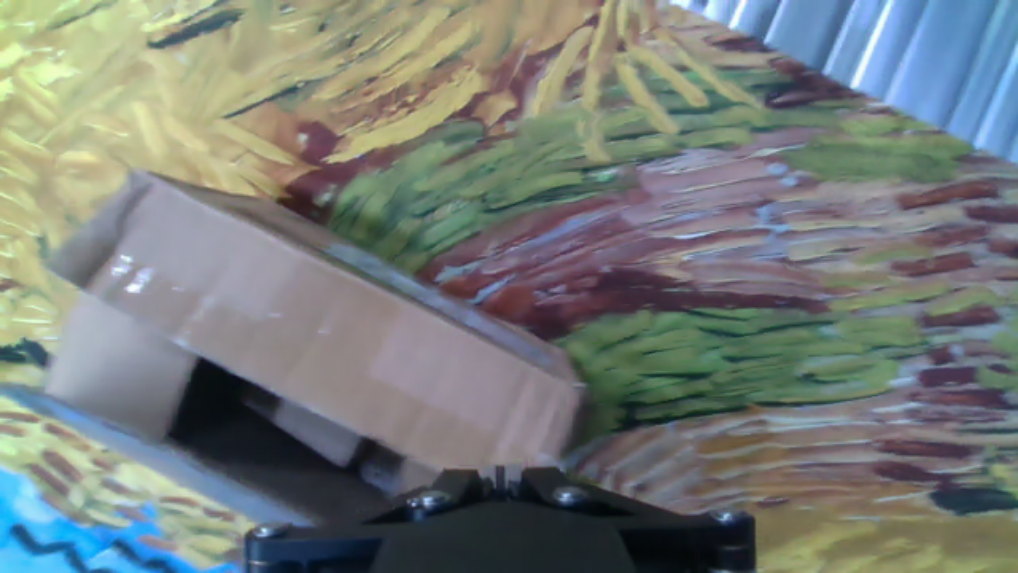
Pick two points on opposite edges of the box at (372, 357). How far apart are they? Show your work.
Physical size ≈ 19.3 cm
Edge pixels: (83, 290), (577, 406)
Apparent size = √((577 − 83)² + (406 − 290)²) = 507 px
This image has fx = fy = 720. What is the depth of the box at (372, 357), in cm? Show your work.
Depth = focal length × physical size ÷ apparent size = 720 × 19.3 ÷ 507 = 27.4 cm
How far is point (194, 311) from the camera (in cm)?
27.4
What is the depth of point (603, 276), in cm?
43.3
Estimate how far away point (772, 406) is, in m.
0.430
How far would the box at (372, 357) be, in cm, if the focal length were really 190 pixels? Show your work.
Depth = focal length × physical size ÷ apparent size = 190 × 19.3 ÷ 507 = 7.2 cm
